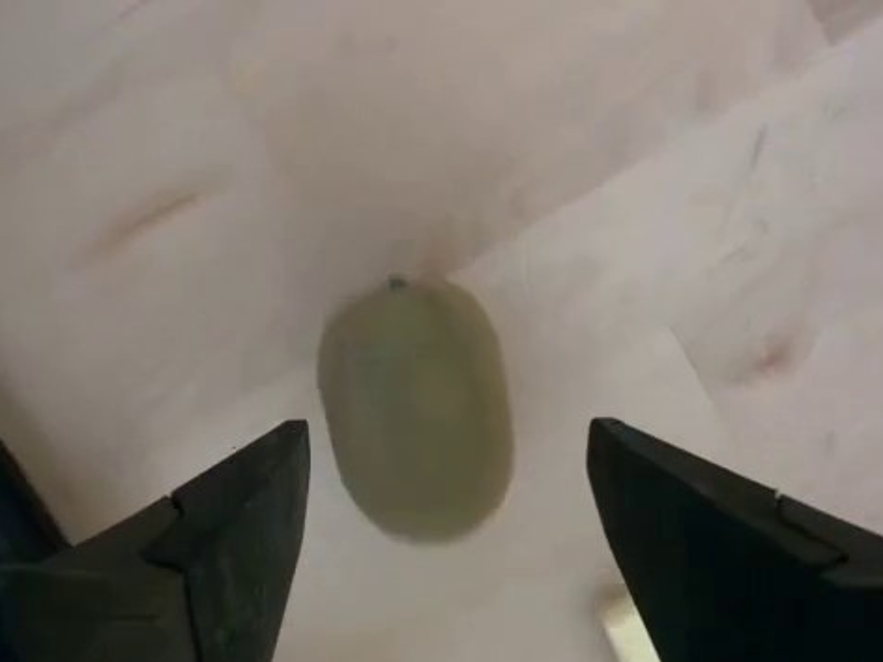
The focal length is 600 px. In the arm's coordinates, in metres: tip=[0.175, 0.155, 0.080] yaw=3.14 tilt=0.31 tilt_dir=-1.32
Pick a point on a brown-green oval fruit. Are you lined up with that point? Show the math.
Brown-green oval fruit: pixel (412, 380)
Where the gripper would land: (444, 399)
Offset right in the image ≈ -0.009 m
Offset up in the image ≈ 0.005 m
Image right, in the arm's axes = (cos(yaw), sin(yaw)) = (cos(3.14), sin(3.14)) = (-1.000, 0.002)
Image up, in the arm's axes = (-sin(yaw), cos(yaw)) = (-0.002, -1.000)
Move = offset right * image right + offset up * image up = -0.009 * (-1.000, 0.002) + 0.005 * (-0.002, -1.000) = (0.009, -0.005) m
Goal = tip + move = (0.175, 0.155) + (0.009, -0.005) = (0.184, 0.150) m
Distance to move = sqrt(0.009^2 + (-0.005)^2) = 0.010 m
Lined up (within 0.02 m)? 0.010 < 0.02, so yes
